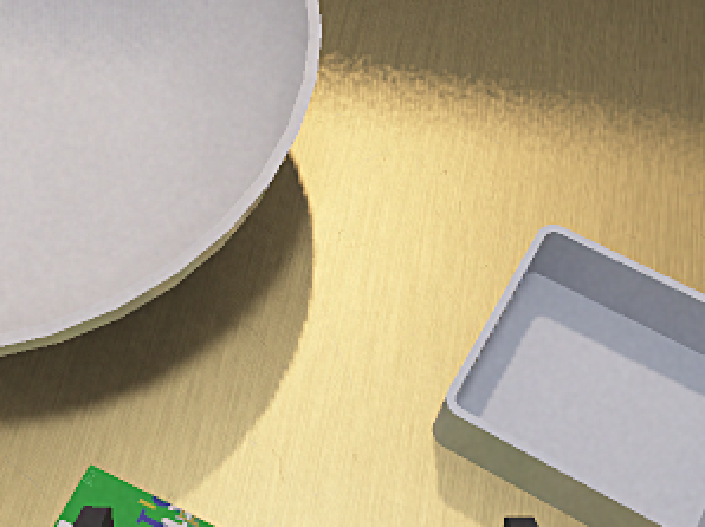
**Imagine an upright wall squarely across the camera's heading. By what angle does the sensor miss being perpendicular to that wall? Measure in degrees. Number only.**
29

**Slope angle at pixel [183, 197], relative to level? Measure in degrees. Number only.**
35

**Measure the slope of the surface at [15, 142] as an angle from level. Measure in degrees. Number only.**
0

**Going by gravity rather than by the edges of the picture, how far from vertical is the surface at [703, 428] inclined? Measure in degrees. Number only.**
90

